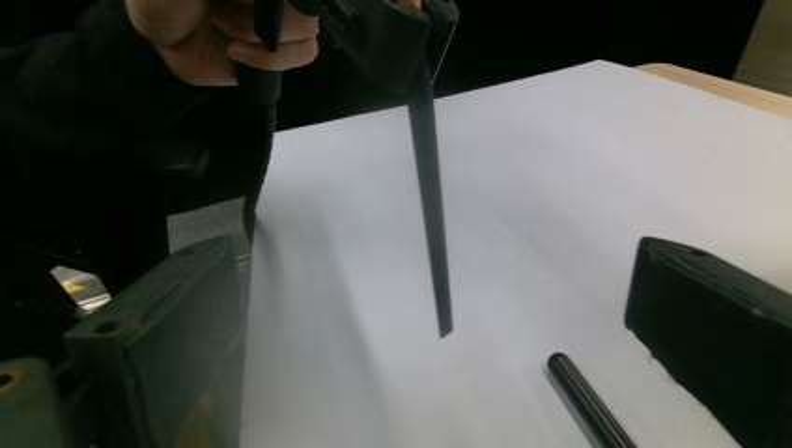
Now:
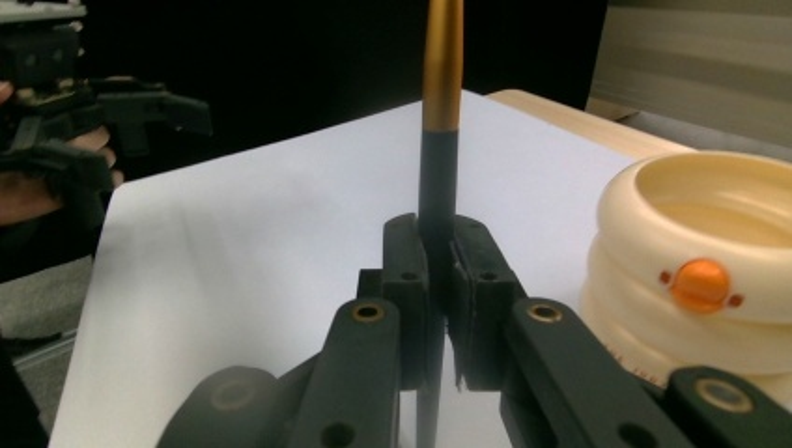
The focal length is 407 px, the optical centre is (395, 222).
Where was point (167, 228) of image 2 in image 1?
[318, 175]
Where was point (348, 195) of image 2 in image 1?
[495, 156]
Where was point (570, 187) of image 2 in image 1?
[760, 164]
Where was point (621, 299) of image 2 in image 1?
out of view
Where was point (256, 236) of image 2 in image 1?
[407, 188]
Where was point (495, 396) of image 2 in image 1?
hidden
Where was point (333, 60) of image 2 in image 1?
[458, 29]
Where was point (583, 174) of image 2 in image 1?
[776, 151]
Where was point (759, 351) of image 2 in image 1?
out of view
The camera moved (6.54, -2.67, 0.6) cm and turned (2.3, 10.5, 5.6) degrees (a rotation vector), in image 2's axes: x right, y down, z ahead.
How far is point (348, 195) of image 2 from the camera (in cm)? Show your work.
Match in image 1: (495, 156)
Lens distortion: small
Without the rotation = (495, 156) rotated by (-2.3, -10.5, -5.6) degrees = (412, 169)
Disparity in x = 412 - 348 = 64 px
Pixels from centre = 412 - 395 = 17 px
Depth = (focal length × move right - pixels from centre × move ahead) / disparity = (407 × 6.54 - 17 × 0.6) / 64 = (2661.78 - 10.2) / 64 = 2651.58 / 64 = 41.4 cm
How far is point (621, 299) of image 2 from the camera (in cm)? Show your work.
Match in image 1: out of view, so can't triangulate
Estimated depth ≈ 19.3 cm
